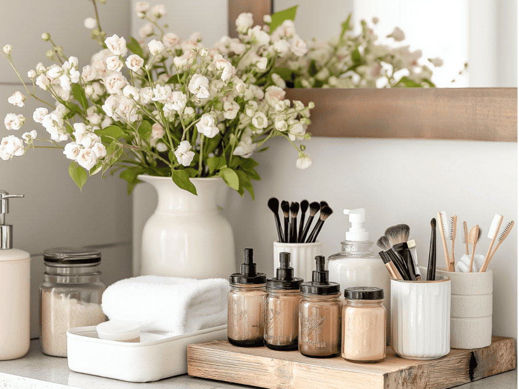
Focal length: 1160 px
Distance (the white ceramic dish at (134, 354), the glass jar with black lid at (69, 295)) (centimetres): 16
camera depth of the white ceramic dish at (134, 354) (centimetres): 121
spatial distance the wooden tray at (346, 373) to the white rolled towel at (167, 303) (centimetres): 23
the point at (126, 354) / the point at (262, 14) distance (centimetres): 48
